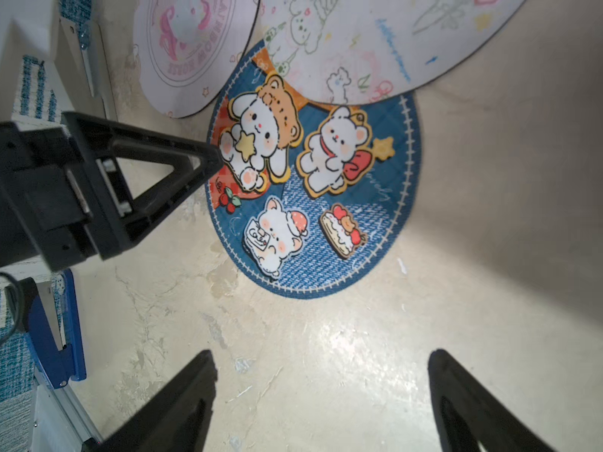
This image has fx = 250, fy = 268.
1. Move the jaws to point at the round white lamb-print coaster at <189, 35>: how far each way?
left by 0.125 m and up by 0.130 m
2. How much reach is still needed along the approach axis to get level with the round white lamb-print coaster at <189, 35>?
0.220 m
